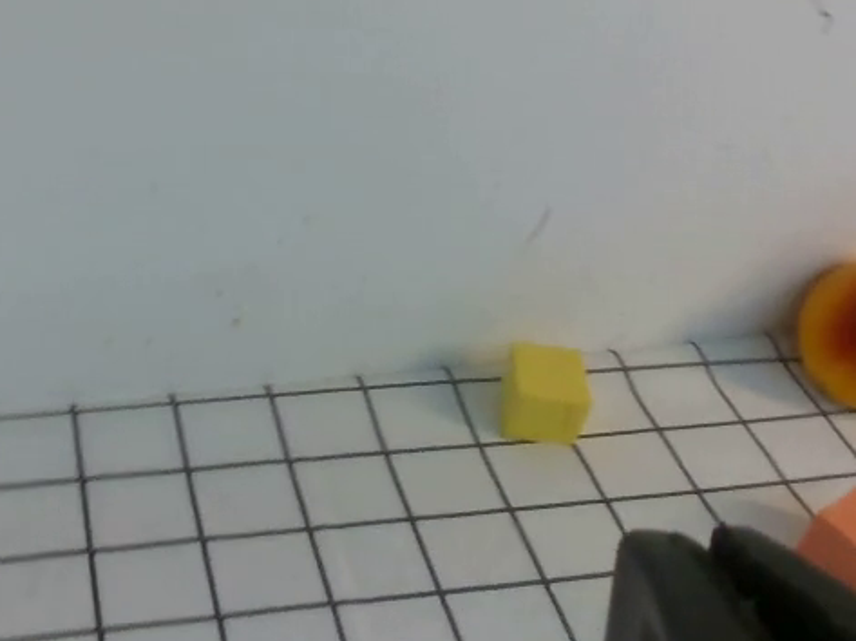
**Question:** If this photo were rotated 180 degrees, which would then sit nearer the bottom edge, the yellow cube located at (543, 386) or the orange square block located at (829, 540)?
**Answer:** The yellow cube.

**Question:** If the gripper drifted off the orange square block located at (829, 540) and ended up over the yellow cube located at (543, 386), which way did it drift, left or right?
**Answer:** Left.

**Question:** To decrease the gap between the yellow cube located at (543, 386) and the orange square block located at (829, 540) by moving only the yellow cube located at (543, 386), do I sweep it left or right in the image?
**Answer:** Right.

